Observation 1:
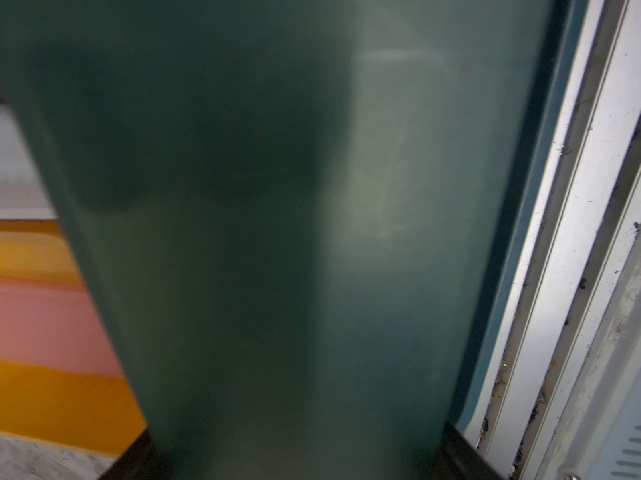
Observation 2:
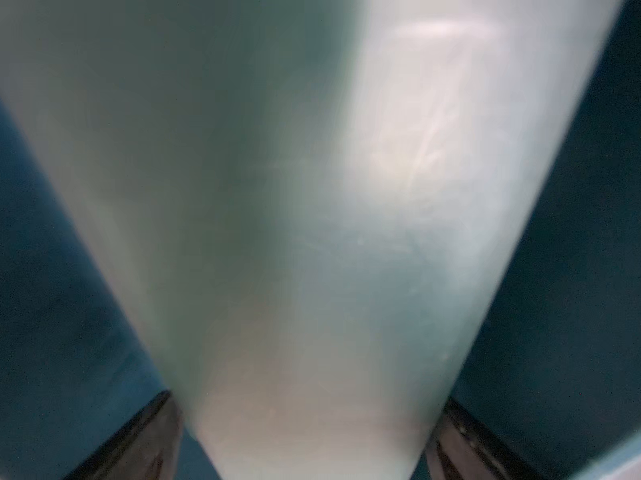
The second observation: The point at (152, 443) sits 7.1 centimeters from the camera.
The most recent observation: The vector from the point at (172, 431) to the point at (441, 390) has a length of 8.5 centimeters.
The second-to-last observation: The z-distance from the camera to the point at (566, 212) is 16.8 centimeters.
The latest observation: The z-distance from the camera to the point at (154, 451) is 7.3 centimeters.
